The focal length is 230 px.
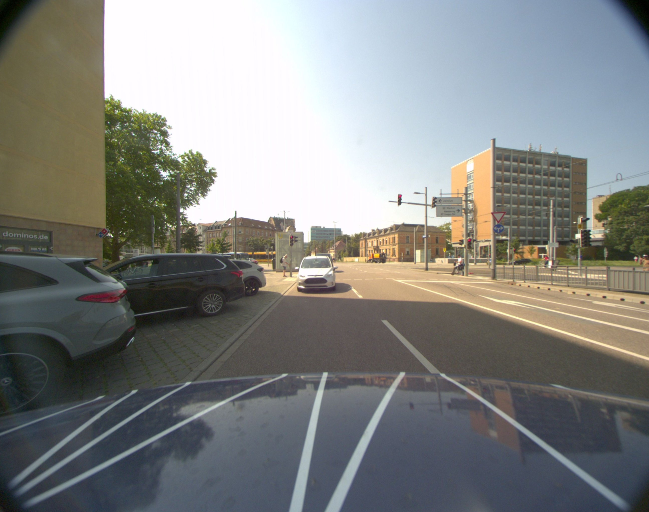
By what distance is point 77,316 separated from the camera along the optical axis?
248cm

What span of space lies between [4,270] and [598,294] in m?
15.6

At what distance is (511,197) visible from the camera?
76.7 m

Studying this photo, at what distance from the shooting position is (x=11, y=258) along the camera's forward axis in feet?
32.5

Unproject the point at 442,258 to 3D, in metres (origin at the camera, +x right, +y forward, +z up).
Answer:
(34.81, 68.00, 0.11)

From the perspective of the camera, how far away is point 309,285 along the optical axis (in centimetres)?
904

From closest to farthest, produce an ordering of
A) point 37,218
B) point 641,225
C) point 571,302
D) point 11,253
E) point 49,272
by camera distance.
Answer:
1. point 49,272
2. point 571,302
3. point 11,253
4. point 37,218
5. point 641,225

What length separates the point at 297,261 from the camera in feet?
78.0

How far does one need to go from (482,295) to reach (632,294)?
16.8ft

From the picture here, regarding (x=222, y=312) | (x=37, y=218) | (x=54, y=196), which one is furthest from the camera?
(x=54, y=196)

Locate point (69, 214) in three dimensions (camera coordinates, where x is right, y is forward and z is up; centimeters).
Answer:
(-1359, 1208, 231)

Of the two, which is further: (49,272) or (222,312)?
(222,312)

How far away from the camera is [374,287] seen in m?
11.5

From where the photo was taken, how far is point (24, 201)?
10.3 metres

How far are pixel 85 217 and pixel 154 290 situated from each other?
42.1ft

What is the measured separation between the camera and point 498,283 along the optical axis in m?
13.5

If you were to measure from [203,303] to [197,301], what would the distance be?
0.49 feet

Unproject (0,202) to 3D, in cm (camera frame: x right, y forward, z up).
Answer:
(-1354, 948, 234)

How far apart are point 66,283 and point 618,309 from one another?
12.8 m

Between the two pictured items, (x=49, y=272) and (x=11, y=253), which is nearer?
(x=49, y=272)

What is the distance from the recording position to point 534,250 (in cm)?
6783

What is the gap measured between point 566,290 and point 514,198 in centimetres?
8824

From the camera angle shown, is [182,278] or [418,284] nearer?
[182,278]
